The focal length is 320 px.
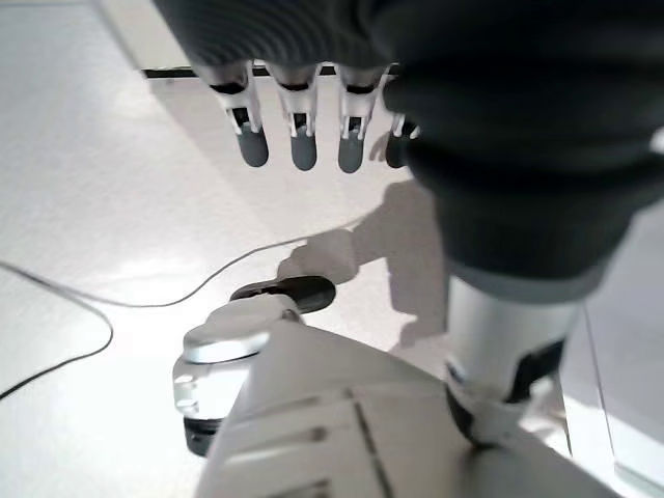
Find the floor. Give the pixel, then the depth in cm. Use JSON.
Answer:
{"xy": [93, 206], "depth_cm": 67.9}

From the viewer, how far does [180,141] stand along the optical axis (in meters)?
0.69

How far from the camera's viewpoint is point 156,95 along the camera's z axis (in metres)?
0.69

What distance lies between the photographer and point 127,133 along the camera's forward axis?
685 mm

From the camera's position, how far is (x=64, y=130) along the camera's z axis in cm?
67.9

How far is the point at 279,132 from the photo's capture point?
27.92 inches

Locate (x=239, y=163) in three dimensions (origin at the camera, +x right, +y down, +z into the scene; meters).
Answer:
(-0.193, -0.244, 0.701)

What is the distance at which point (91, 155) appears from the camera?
681 mm

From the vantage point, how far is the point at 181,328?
2.261 feet

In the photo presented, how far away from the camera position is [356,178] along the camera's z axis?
726mm
